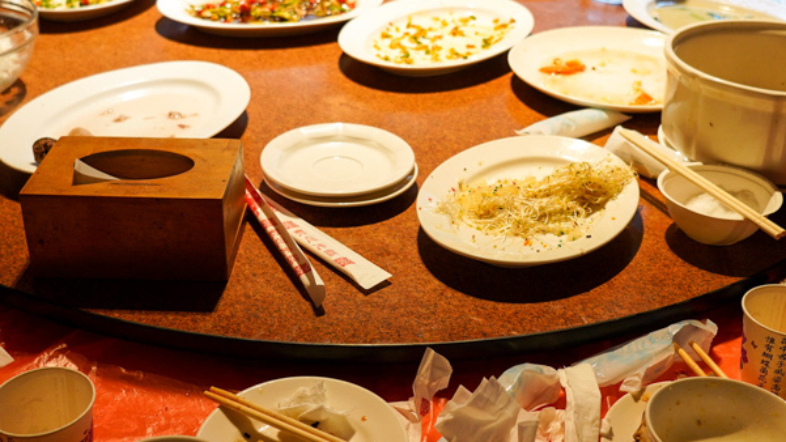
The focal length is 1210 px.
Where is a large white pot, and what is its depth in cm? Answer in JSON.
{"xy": [773, 102], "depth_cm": 104.0}
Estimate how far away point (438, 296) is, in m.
1.008
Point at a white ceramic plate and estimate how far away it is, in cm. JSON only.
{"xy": [127, 107], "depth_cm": 130.4}
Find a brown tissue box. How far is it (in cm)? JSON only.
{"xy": [137, 209], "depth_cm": 98.5}
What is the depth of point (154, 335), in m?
0.979
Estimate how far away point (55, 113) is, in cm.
126.3
